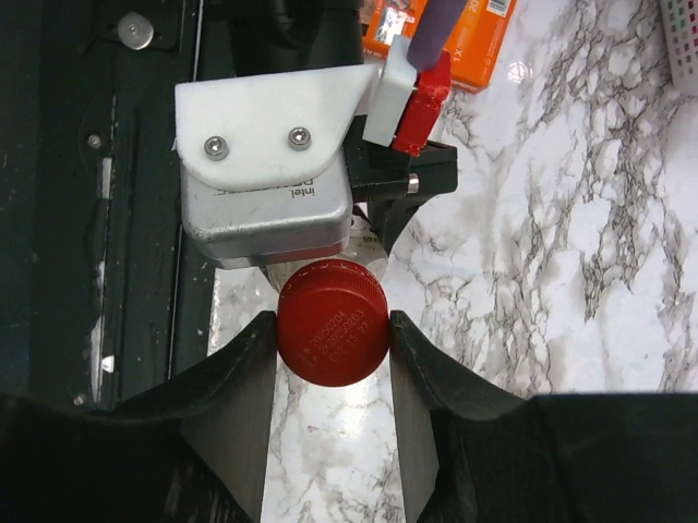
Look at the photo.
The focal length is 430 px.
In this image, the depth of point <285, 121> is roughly 10.5 cm.
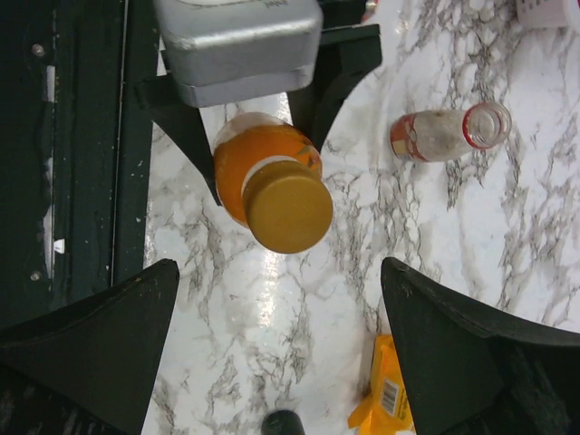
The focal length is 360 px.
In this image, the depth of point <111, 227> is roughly 40.6 cm.
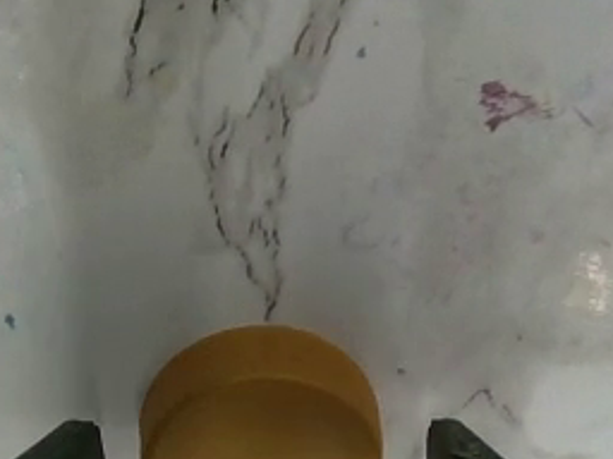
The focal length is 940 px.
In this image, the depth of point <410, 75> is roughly 13.6 cm.
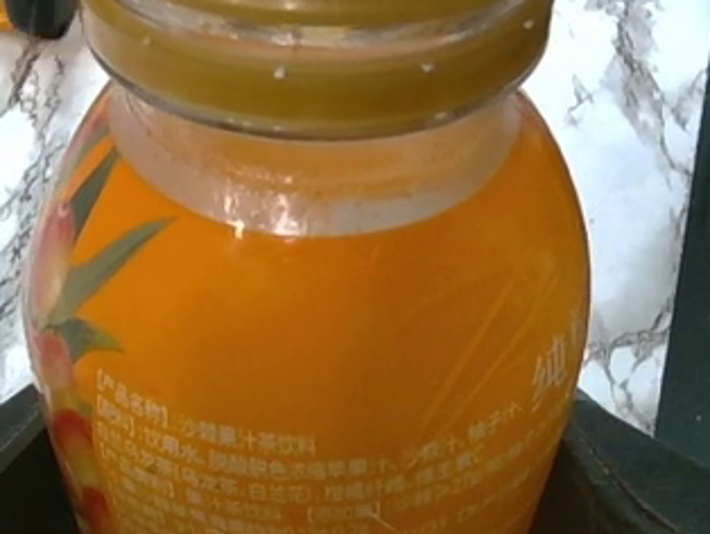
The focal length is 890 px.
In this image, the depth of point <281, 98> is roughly 6.1 cm.
